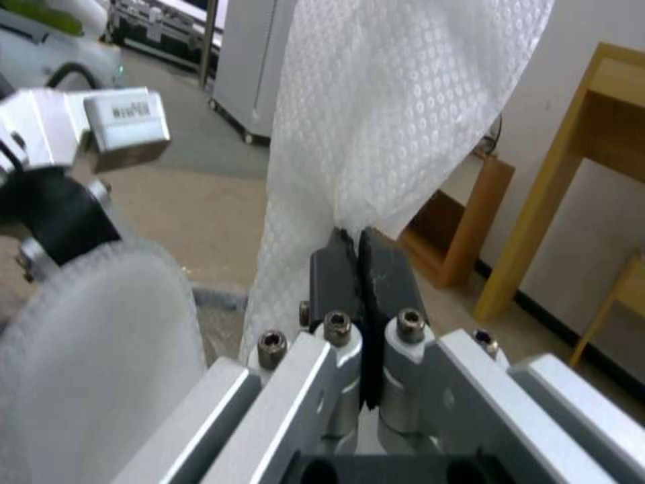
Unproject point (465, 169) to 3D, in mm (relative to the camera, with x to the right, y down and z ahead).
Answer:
(562, -223, 1284)

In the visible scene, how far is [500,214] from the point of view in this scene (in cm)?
171.9

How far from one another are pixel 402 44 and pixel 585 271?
1760mm

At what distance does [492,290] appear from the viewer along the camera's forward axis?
1276 mm

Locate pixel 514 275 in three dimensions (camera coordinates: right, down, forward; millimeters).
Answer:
(826, 102, 1402)

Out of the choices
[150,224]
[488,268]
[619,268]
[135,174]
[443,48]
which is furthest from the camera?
[488,268]

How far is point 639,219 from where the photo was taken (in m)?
1.338

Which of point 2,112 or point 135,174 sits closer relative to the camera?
point 2,112

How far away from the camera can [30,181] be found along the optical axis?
0.148 meters

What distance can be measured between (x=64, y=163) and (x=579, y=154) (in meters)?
1.659

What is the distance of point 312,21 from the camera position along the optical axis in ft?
0.447

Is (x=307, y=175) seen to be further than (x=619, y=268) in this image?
No

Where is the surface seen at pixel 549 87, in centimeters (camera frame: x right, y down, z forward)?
(110.1, -57.4, 157.9)

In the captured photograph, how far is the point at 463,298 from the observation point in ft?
4.602

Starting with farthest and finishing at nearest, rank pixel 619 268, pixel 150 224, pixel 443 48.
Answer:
1. pixel 619 268
2. pixel 150 224
3. pixel 443 48

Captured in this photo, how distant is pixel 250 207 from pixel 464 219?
84.8 centimetres

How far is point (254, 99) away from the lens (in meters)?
1.896

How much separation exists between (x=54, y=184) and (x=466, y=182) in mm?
1341

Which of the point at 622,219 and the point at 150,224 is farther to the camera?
the point at 622,219

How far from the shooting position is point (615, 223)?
1.391m

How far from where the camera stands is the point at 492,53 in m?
0.126

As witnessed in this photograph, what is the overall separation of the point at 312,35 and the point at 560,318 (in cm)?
179.7

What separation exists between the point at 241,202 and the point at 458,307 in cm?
91.8
